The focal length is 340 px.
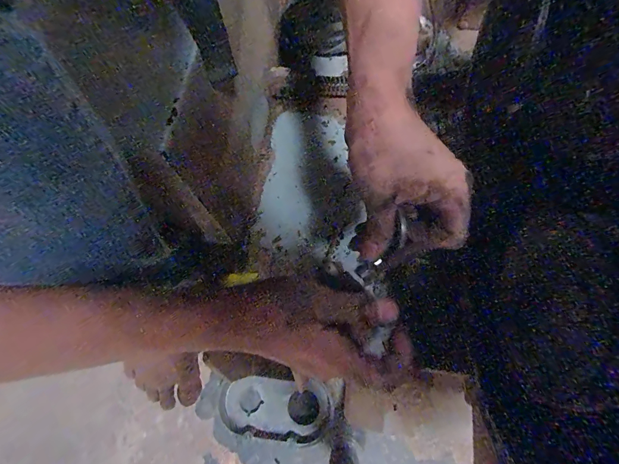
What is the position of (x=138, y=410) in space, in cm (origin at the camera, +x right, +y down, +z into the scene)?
(-69.1, 72.3, 136.3)

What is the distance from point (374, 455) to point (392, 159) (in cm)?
140.4

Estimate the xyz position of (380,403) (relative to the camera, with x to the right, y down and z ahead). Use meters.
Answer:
(0.151, 0.364, 0.714)

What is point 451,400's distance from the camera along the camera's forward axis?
674mm

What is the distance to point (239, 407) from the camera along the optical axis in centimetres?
137.6

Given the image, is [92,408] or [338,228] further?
[92,408]

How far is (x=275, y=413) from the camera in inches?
52.32

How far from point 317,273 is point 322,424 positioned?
1053 mm

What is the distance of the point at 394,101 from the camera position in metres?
0.213

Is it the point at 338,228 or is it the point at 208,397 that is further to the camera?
the point at 208,397

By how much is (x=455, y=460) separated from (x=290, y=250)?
0.535 meters

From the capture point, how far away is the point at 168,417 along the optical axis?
1354 millimetres

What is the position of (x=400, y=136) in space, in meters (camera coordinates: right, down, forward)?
(0.057, -0.060, 0.213)

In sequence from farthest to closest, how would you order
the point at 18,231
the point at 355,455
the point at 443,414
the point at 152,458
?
the point at 152,458, the point at 355,455, the point at 443,414, the point at 18,231

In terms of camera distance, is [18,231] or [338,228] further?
[338,228]

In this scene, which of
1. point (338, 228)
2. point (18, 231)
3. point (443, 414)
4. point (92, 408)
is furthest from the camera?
point (92, 408)

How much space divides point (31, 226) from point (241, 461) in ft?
4.659

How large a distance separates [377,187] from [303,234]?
0.232 meters

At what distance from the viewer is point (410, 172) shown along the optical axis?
8.44 inches

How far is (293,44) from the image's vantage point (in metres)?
0.483

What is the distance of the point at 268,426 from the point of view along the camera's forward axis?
51.88 inches

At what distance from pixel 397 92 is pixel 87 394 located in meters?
1.830

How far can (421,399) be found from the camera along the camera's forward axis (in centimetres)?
69.4
